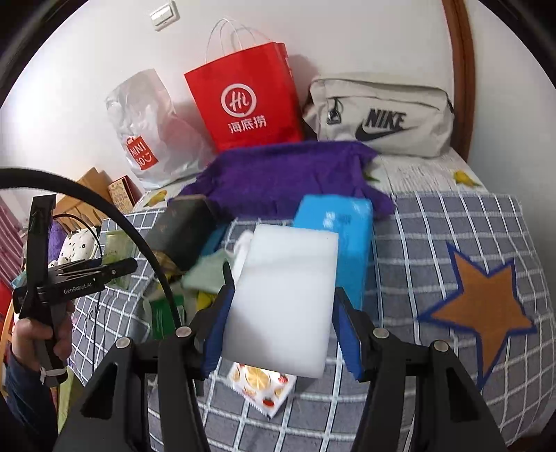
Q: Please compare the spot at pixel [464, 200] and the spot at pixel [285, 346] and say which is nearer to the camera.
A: the spot at pixel [285, 346]
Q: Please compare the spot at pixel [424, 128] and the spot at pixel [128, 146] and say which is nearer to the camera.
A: the spot at pixel [424, 128]
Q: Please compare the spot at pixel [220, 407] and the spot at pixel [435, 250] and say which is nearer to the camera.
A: the spot at pixel [220, 407]
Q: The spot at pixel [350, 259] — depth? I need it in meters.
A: 0.187m
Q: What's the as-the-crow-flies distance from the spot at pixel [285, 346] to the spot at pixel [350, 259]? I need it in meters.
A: 0.119m
